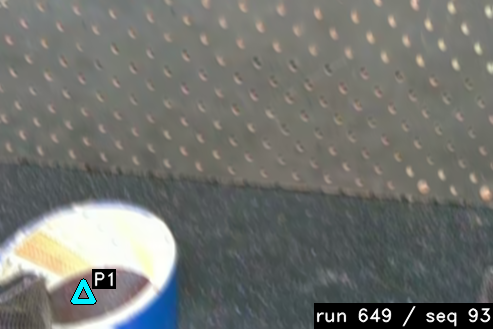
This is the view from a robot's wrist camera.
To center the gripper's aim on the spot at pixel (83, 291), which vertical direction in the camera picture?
down

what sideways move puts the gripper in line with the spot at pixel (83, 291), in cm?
11.1 to the left

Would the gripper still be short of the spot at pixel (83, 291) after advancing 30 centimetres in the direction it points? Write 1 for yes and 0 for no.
0

